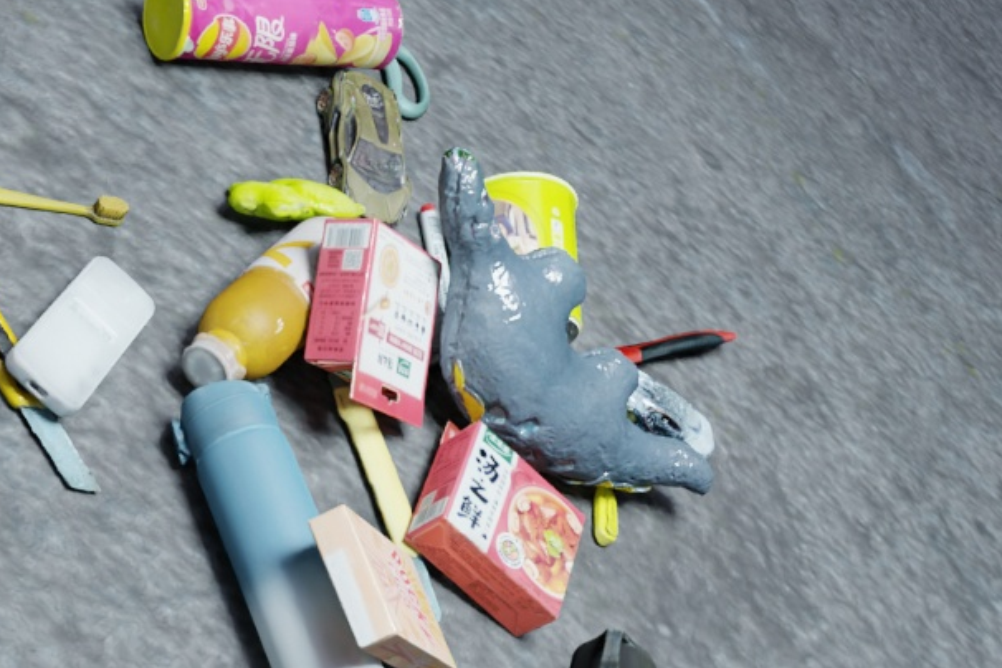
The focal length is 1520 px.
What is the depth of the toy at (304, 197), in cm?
115.7
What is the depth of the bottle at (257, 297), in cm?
106.5
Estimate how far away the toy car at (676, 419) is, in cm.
127.6
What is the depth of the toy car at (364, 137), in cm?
126.0
